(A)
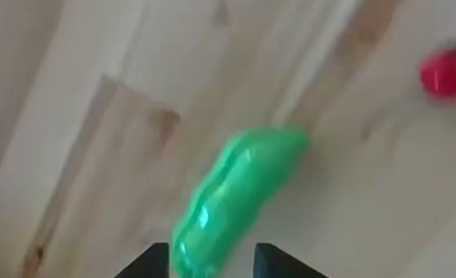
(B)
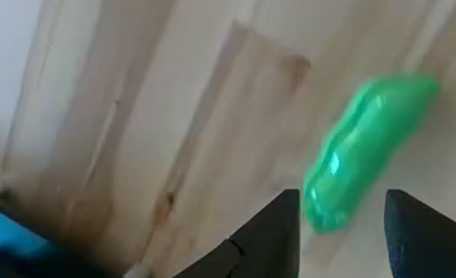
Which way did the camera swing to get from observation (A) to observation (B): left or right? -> left
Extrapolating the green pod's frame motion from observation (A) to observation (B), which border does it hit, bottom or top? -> top
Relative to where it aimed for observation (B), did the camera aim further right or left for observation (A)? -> right
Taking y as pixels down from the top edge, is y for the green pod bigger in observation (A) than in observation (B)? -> yes
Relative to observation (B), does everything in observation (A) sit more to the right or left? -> left
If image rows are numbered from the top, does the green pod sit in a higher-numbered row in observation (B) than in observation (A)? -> no
